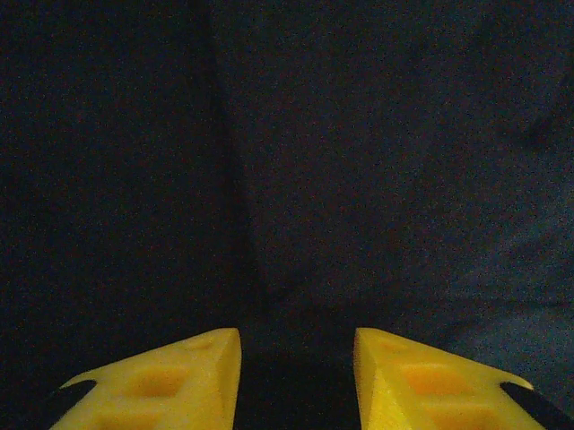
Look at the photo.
<question>Tell me the distance between the camera and the point at (538, 114). Answer in mm. Digits only.</question>
<answer>99</answer>
<question>Find the depth of the point at (331, 133). Answer in mm. Digits only.</question>
<answer>89</answer>
<question>Work out how far the point at (22, 141) is from the point at (19, 61). Answer in mm. Digits only.</question>
<answer>17</answer>
